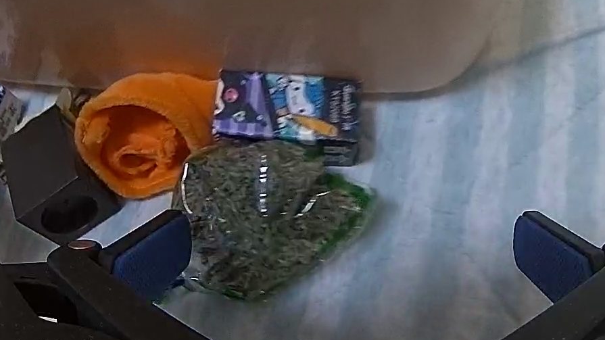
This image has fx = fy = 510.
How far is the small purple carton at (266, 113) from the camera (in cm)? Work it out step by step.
Physical size ≈ 4.9 cm
Edges: (215, 108), (359, 124)
Size in the image = √((359 - 215)² + (124 - 108)²) = 145 px
Distance = focal length · physical size / size in the image = 510 · 4.9 / 145 = 17.2 cm
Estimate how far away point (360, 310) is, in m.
0.162
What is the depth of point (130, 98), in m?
0.158
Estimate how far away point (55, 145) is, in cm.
16.2
